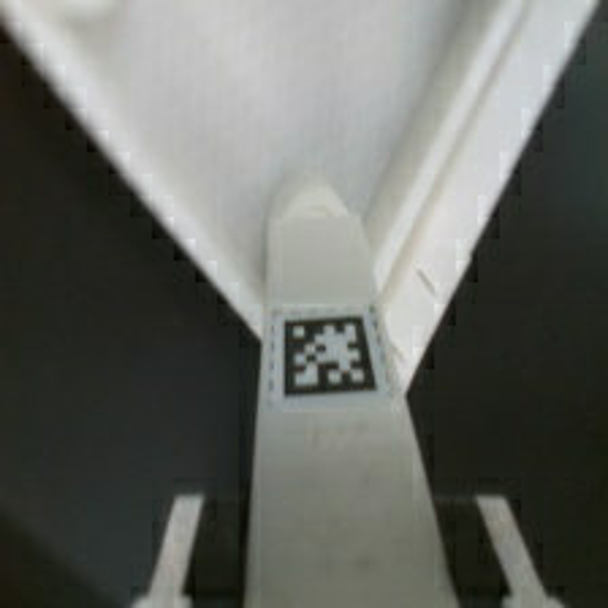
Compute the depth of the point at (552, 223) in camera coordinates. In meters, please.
0.215 meters
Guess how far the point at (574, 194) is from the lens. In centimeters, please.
21.4 centimeters
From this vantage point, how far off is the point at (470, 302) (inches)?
8.4 inches
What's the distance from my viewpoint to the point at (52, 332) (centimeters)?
17.6 centimeters
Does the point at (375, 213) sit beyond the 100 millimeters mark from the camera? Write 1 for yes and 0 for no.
1
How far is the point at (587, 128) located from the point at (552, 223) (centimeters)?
3.0 centimeters
